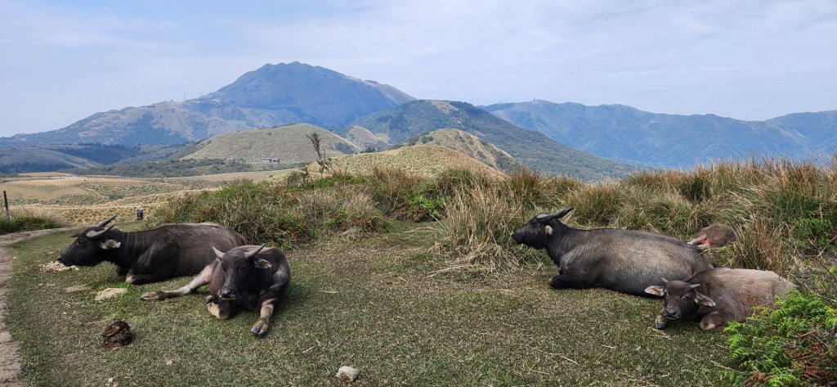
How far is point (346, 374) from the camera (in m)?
3.889
